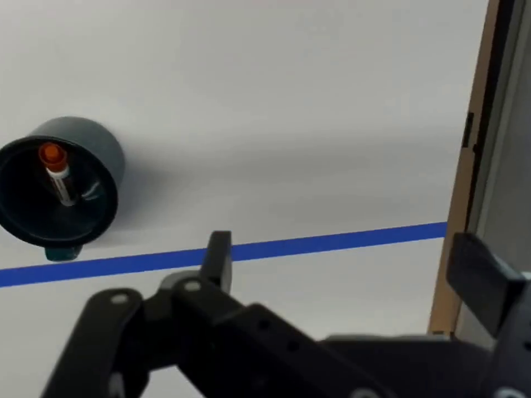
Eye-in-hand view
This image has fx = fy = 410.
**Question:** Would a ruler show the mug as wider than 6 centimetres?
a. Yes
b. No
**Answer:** a.

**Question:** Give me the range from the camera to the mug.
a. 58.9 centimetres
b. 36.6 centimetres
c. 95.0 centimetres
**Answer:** b.

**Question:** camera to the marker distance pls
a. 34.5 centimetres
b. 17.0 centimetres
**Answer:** a.

